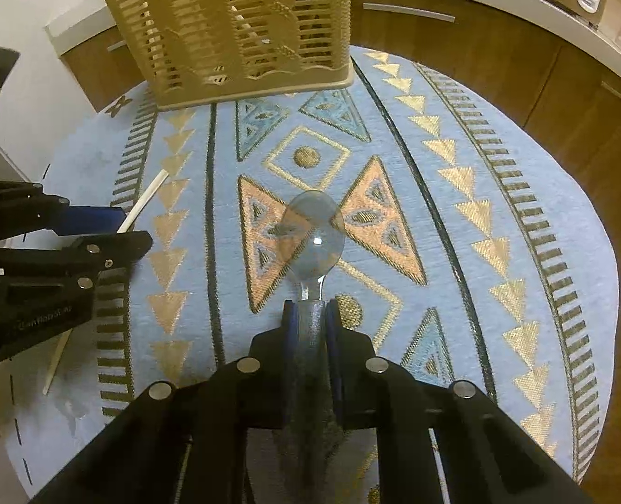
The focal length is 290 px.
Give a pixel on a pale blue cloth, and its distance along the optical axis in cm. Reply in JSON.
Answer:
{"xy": [474, 200], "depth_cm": 15.8}

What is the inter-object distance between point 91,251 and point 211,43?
0.168 metres

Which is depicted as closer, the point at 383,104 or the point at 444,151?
the point at 444,151

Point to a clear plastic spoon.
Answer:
(315,232)

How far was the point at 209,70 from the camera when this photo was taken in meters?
0.187

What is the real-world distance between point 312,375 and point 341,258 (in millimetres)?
62

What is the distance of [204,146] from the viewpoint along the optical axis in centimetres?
19.4

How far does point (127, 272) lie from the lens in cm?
15.7

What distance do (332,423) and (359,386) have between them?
0.192 feet

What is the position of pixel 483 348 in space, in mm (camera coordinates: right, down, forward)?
(90, 51, 123)

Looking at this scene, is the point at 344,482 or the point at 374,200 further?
the point at 374,200

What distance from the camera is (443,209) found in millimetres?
157

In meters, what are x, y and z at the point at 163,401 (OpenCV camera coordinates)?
(-0.040, 0.041, 0.062)

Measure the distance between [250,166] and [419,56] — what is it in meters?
0.394

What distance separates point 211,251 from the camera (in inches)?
6.20

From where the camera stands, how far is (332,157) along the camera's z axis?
17.8 centimetres

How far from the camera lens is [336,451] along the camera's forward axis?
0.111m

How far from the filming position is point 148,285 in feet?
0.498
